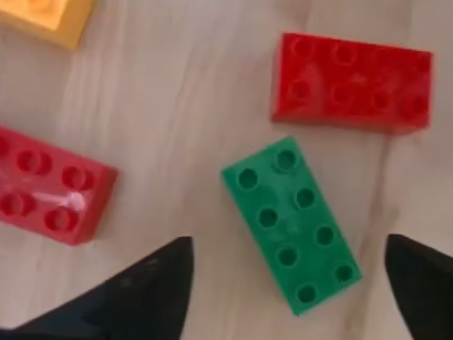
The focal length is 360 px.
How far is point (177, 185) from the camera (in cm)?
15.0
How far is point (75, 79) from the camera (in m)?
0.145
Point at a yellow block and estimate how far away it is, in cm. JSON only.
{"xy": [24, 6], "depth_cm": 12.5}
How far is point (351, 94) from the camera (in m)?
0.138
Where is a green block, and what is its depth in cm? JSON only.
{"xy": [292, 224], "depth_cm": 13.7}
